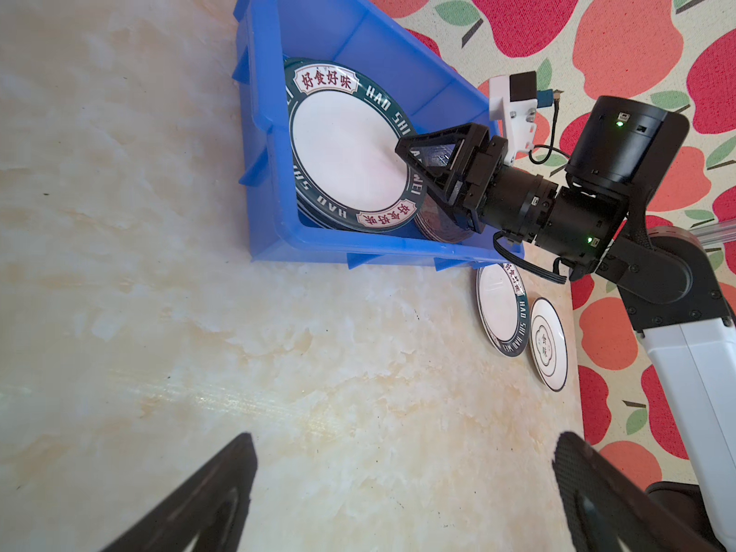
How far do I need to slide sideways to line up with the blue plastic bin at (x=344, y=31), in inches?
2.4 inches left
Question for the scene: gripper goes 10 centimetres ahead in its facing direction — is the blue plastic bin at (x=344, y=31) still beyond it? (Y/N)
Y
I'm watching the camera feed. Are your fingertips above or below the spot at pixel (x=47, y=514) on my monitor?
above
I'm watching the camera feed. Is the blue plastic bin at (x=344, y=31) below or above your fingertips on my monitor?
above
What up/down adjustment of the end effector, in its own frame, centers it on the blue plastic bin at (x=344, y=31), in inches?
6.0 inches up
